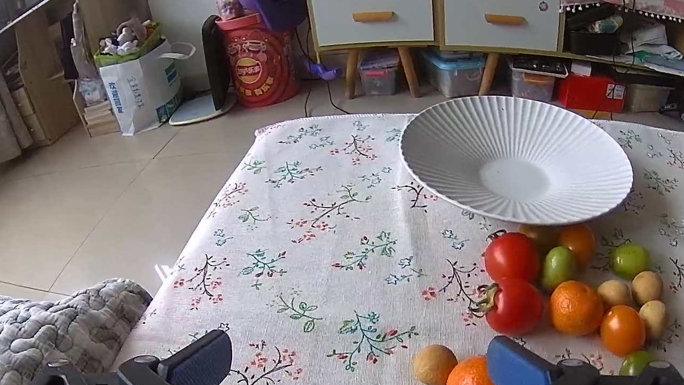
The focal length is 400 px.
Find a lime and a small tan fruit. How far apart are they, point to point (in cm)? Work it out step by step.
Lime: pixel (629, 258), depth ≈ 23.4 cm
Small tan fruit: pixel (435, 363), depth ≈ 20.5 cm
Offset across the image ≈ 15.8 cm
Depth offset = 23.4 − 20.5 = 2.9 cm
Straight-line distance = √(offset across the image² + depth offset²) = √(15.8² + 2.9²) = 16.1 cm
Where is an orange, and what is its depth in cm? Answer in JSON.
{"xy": [575, 304], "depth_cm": 20.9}
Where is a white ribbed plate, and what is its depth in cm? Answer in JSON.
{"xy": [510, 159], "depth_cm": 35.4}
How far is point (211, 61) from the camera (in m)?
1.14
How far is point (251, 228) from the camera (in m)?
0.33
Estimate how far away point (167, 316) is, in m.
0.27
